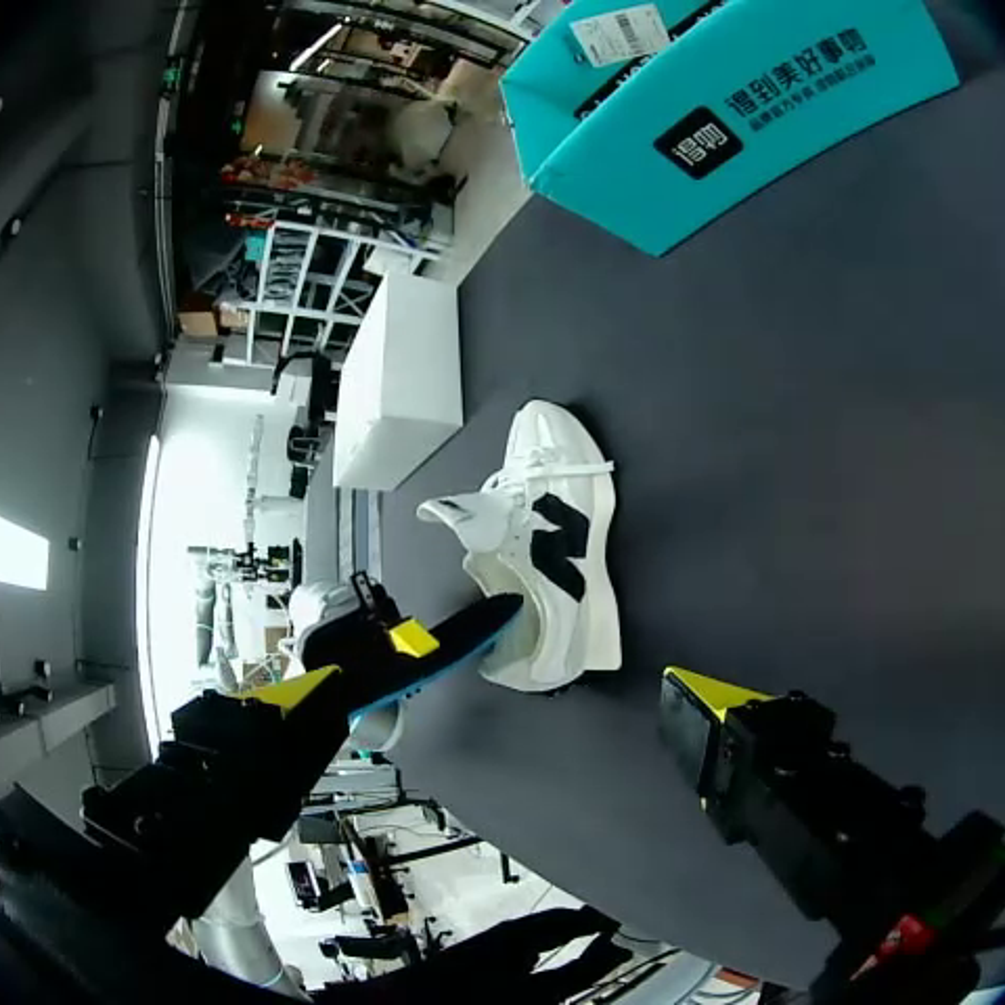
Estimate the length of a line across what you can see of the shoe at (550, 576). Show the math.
Real size ≈ 20.9 cm
Edges: (504, 462), (587, 668)
Size in pixels = sqrt((587 - 504)^2 + (668 - 462)^2) = 222 px
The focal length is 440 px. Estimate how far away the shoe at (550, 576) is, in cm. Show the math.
Distance = focal length * real size / size in pixels = 440 * 20.9 / 222 = 41.4 cm
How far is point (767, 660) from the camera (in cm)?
26.2
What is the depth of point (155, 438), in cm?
375.7
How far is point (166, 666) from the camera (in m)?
3.48
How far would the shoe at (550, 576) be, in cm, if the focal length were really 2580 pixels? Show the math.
Distance = focal length * real size / size in pixels = 2580 * 20.9 / 222 = 242.9 cm
